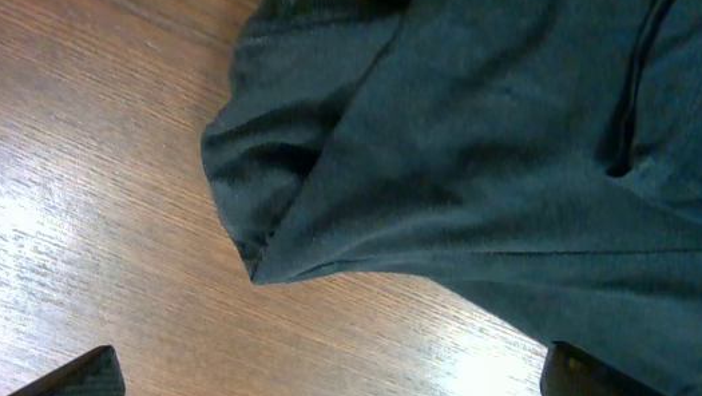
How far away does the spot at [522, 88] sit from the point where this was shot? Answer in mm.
174 millimetres
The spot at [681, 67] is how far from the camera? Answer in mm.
170 millimetres
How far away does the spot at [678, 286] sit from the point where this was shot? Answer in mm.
195 millimetres
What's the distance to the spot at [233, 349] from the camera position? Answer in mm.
217 millimetres
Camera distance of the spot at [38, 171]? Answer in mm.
188 millimetres
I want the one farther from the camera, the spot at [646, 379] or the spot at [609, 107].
the spot at [646, 379]
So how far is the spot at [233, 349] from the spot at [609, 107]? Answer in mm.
202 millimetres
